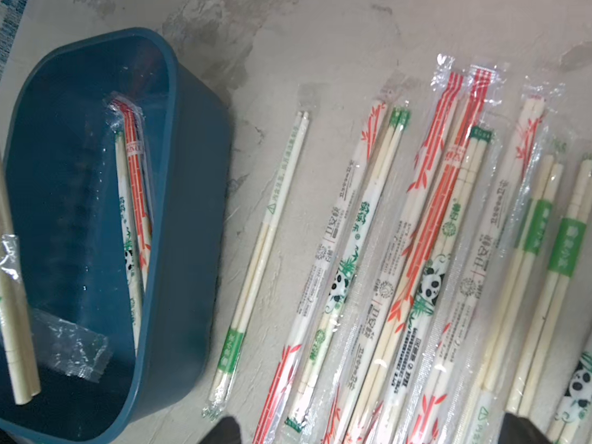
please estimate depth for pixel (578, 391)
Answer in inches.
The z-distance from the camera to pixel (578, 391) is 6.1in.
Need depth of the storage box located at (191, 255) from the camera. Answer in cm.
The estimated depth of the storage box located at (191, 255) from the camera is 25.5cm.
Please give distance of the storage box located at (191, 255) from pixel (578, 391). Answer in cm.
The segment joining the storage box located at (191, 255) and pixel (578, 391) has a length of 23.5cm.
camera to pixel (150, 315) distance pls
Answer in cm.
The camera is separated from pixel (150, 315) by 22.3cm.
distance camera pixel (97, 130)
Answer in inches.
Along the camera's viewing axis, pixel (97, 130) is 14.4in out.
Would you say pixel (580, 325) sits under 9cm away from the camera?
no
